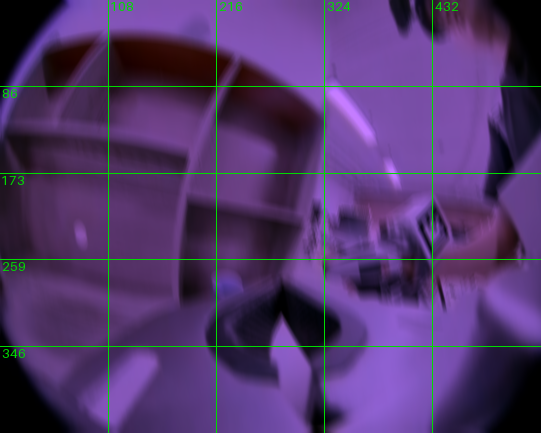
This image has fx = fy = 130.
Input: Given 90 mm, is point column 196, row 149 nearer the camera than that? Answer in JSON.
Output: {"estimate": false}
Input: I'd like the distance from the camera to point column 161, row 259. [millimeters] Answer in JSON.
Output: {"estimate_mm": 273}
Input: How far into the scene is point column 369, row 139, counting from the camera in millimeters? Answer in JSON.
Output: {"estimate_mm": 1641}
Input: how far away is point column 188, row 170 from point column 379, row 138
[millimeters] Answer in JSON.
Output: {"estimate_mm": 3301}
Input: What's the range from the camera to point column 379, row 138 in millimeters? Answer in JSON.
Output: {"estimate_mm": 1988}
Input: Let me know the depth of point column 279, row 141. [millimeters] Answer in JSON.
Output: {"estimate_mm": 375}
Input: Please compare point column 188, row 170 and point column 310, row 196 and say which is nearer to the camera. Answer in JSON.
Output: {"estimate": "point column 188, row 170"}
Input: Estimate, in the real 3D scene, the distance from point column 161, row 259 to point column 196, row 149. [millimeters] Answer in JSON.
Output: {"estimate_mm": 280}
